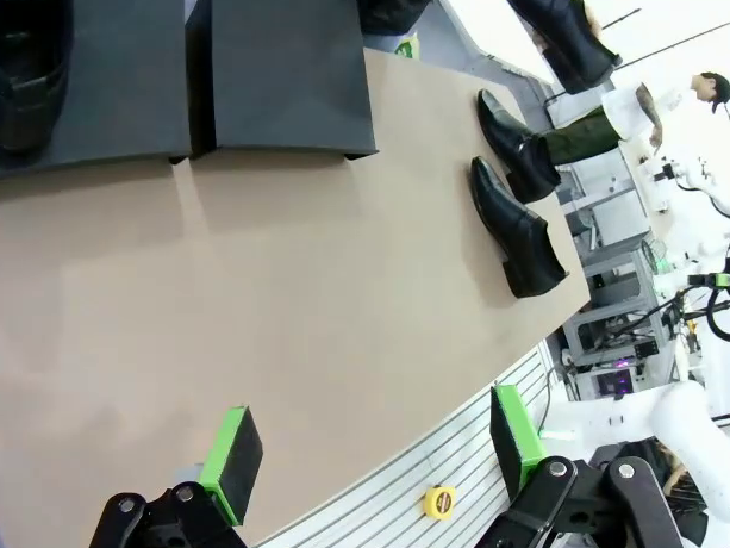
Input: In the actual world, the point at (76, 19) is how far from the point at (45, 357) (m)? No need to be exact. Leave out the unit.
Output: 0.29
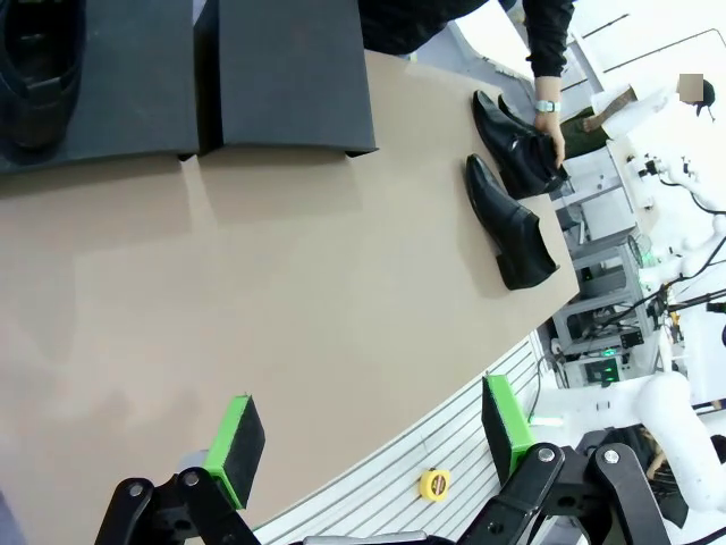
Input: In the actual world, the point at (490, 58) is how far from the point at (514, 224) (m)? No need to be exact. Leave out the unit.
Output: 0.71
